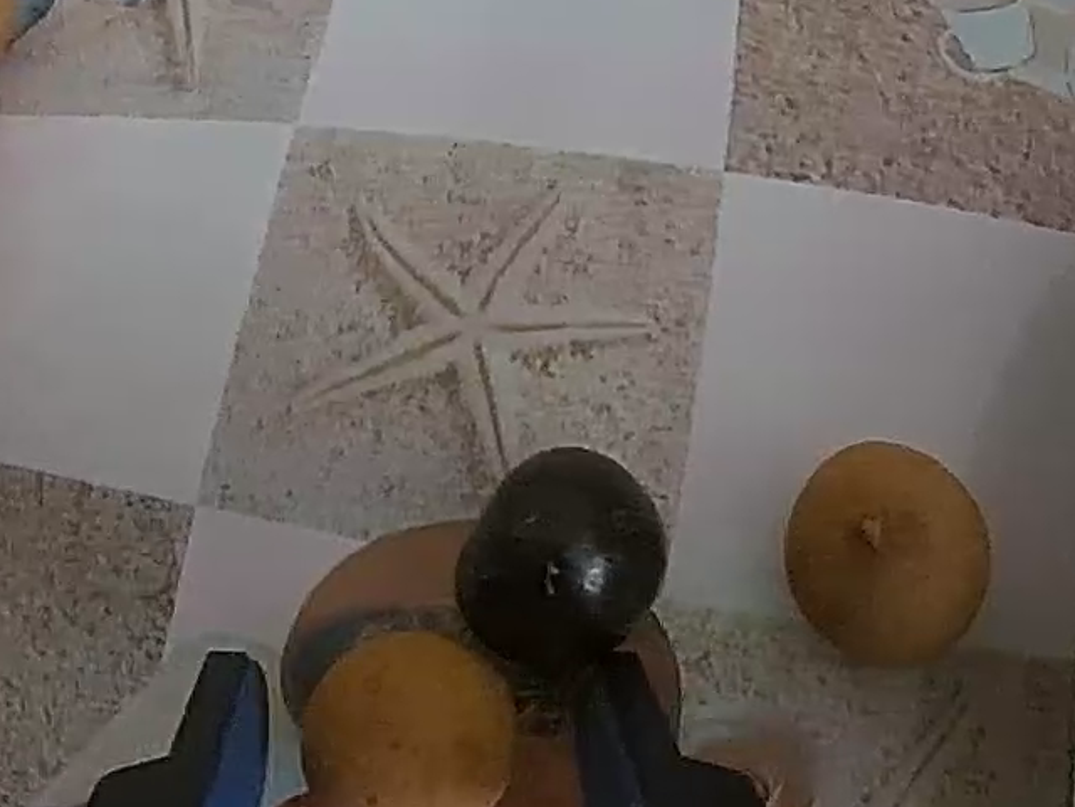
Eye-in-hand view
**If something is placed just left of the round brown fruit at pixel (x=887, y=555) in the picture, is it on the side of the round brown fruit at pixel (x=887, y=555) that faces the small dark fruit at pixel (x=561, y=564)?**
Yes.

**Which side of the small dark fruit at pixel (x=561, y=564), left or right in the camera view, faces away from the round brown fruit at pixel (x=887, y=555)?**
Left.

